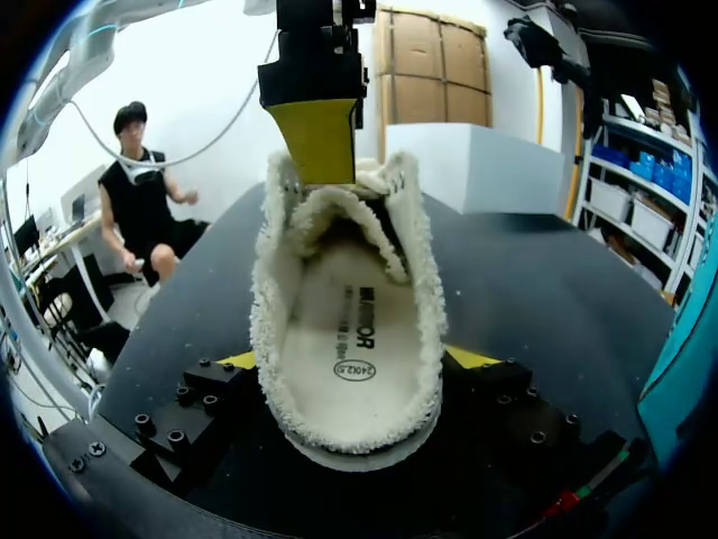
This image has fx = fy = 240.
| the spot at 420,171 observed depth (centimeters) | 44.6 |
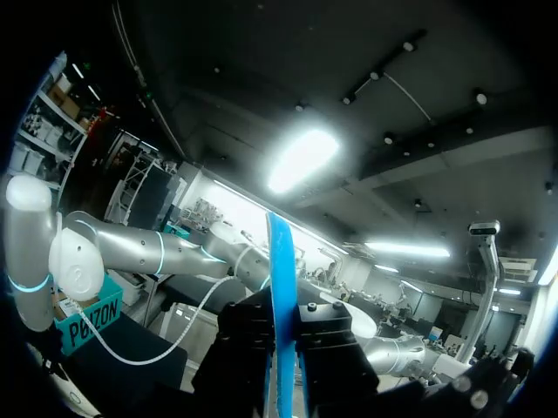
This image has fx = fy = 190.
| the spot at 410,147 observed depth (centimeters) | 148.3 |
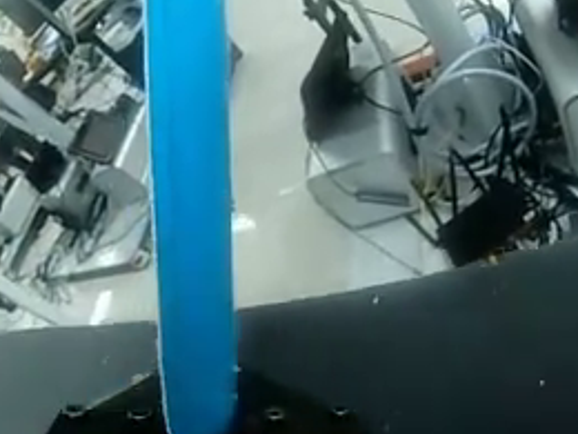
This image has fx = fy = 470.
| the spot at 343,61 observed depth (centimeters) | 102.1 |
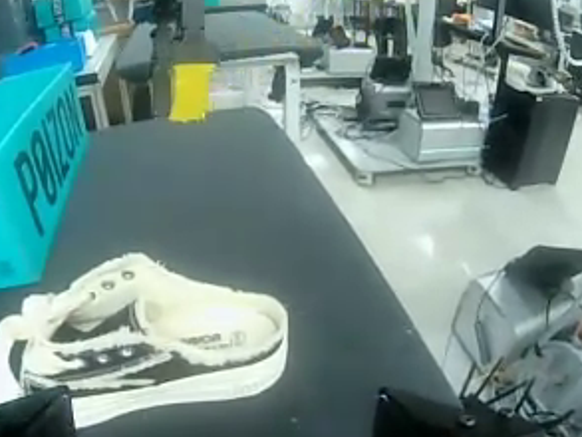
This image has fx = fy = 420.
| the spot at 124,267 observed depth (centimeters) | 28.5 |
